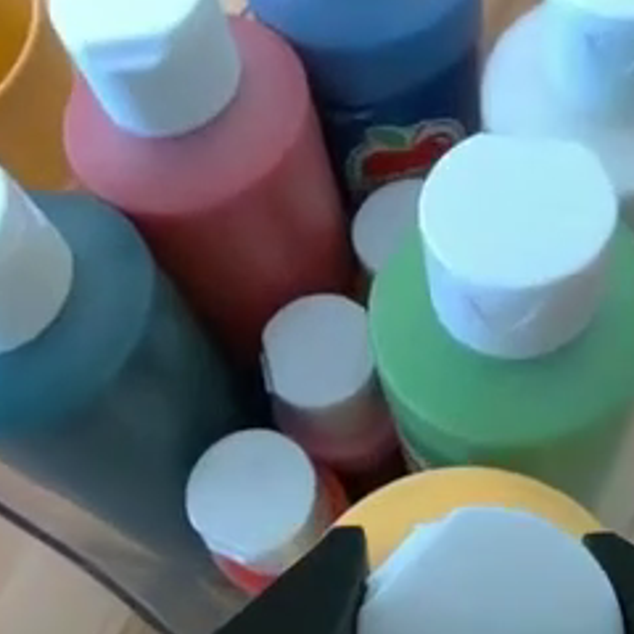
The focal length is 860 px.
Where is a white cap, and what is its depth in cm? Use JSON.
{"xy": [138, 17], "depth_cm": 13.5}
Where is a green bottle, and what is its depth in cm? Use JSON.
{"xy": [521, 315], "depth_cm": 11.7}
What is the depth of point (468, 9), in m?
0.175
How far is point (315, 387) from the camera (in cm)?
17.1
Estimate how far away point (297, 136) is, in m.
0.158
